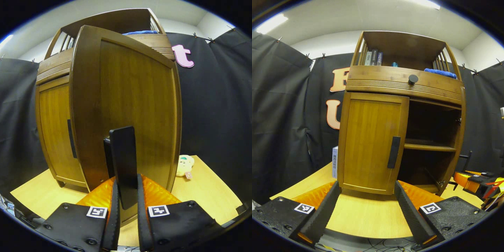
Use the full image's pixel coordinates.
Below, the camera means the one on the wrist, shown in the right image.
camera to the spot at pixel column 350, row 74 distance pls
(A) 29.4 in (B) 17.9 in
(B) 17.9 in

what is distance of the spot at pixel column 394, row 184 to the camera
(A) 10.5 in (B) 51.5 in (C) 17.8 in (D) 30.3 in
(C) 17.8 in

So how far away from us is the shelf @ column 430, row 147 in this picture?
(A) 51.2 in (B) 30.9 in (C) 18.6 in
(C) 18.6 in

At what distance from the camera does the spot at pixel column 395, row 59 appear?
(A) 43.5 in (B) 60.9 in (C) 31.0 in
(C) 31.0 in

